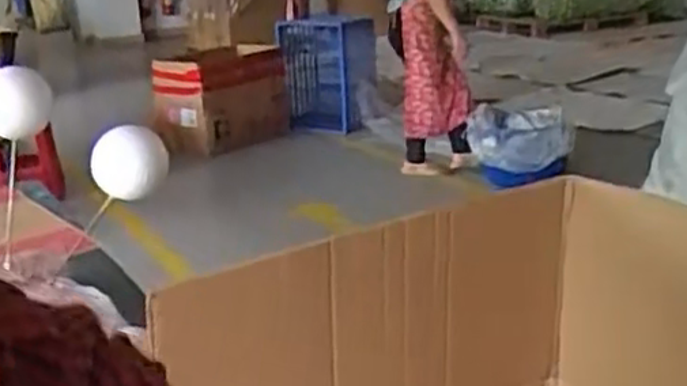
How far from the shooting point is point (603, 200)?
1.117m

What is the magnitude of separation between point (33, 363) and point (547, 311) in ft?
3.267

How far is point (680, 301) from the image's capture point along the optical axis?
3.572 ft

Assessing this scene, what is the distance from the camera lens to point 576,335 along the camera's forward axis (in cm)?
121.0

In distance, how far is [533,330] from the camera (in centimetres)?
123.8

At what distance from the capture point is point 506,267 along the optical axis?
3.956 feet

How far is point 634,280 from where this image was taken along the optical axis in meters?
1.127

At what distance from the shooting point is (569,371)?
1235 mm

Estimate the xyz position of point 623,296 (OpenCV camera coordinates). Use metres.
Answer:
(0.360, 0.134, 1.143)

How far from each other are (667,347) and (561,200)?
0.748 feet

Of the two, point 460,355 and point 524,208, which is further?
point 460,355

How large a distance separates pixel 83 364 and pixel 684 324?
93.5cm

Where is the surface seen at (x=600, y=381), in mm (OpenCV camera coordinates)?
(349, 256, 1209)

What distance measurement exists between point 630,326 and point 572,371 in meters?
0.120

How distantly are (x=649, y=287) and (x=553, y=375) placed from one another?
0.213m

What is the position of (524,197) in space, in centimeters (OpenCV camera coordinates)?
(23.5, 0.6, 115.0)

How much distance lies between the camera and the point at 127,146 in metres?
1.315

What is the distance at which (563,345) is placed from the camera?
4.026 feet

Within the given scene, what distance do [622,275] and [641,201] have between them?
100 mm

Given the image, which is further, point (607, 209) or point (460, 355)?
point (460, 355)
